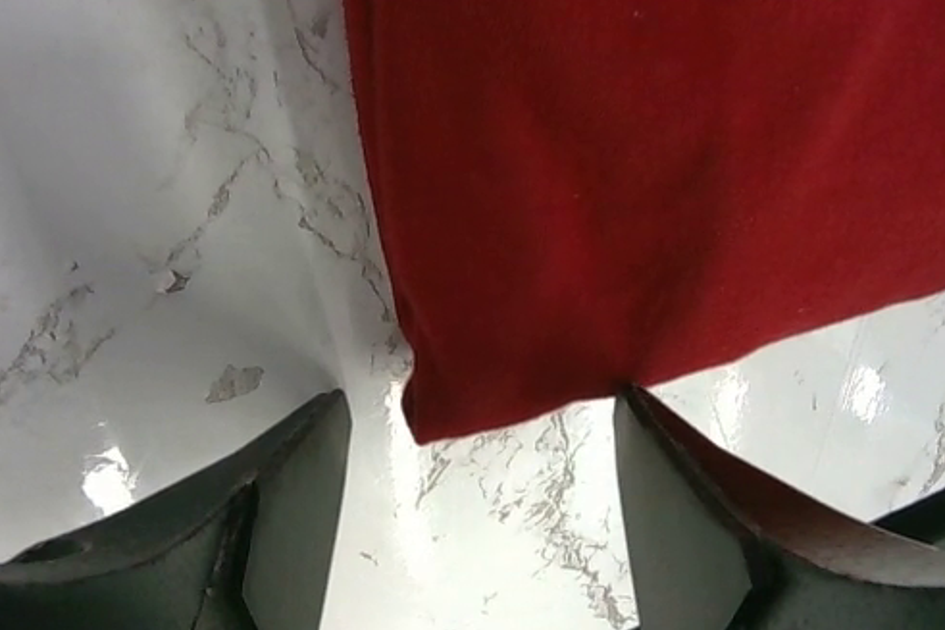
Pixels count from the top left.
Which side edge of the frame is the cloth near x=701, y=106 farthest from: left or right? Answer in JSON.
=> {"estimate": "left"}
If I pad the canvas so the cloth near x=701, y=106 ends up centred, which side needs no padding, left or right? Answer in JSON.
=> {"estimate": "left"}
